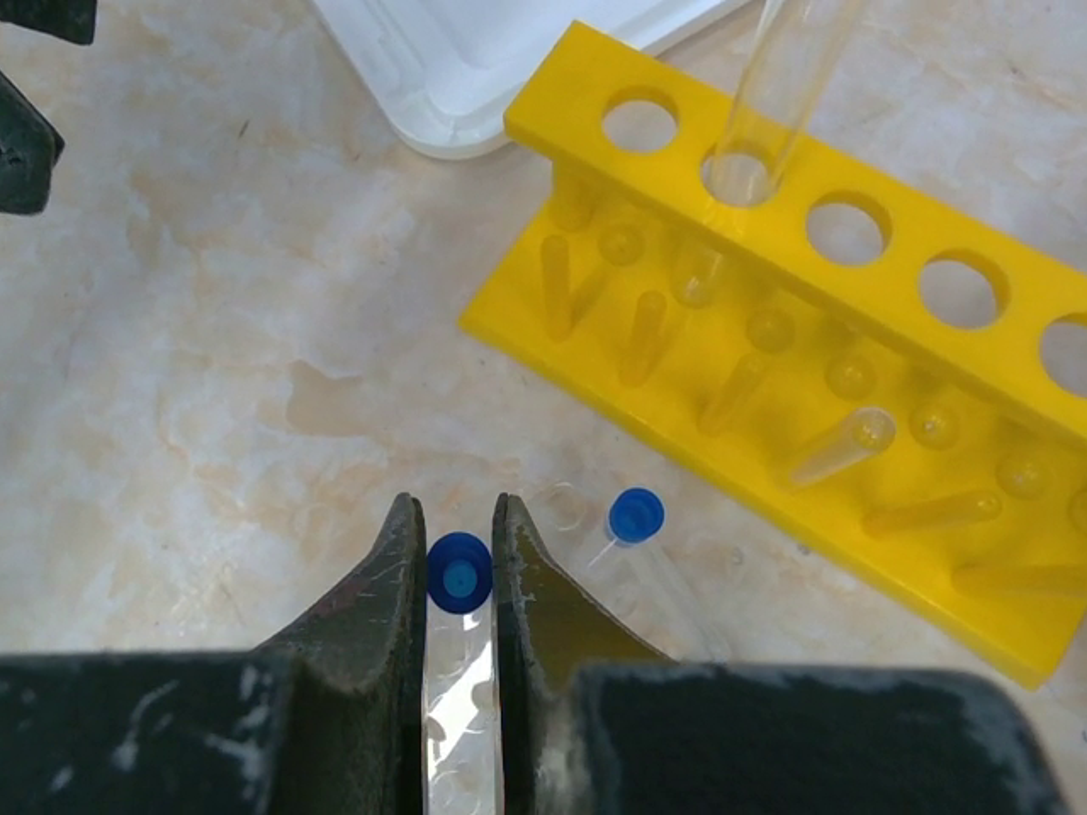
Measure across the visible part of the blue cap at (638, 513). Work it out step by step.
Actual size ≈ 1.5 cm
Edge pixels: (615, 536), (656, 496)
Size in the image = √((656 - 615)² + (536 - 496)²) = 57 px
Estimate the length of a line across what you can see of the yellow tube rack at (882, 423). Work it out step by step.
Actual size ≈ 11.2 cm
Edge pixels: (758, 510), (920, 194)
Size in the image = √((920 - 758)² + (510 - 194)²) = 355 px
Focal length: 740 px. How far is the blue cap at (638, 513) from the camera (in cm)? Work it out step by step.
Depth = focal length × actual size / size in the image = 740 × 1.5 / 57 = 19.5 cm
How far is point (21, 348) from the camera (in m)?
0.311
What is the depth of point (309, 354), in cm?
29.7
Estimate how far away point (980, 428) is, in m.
0.249
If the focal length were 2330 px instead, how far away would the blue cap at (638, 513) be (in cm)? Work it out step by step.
Depth = focal length × actual size / size in the image = 2330 × 1.5 / 57 = 61.3 cm
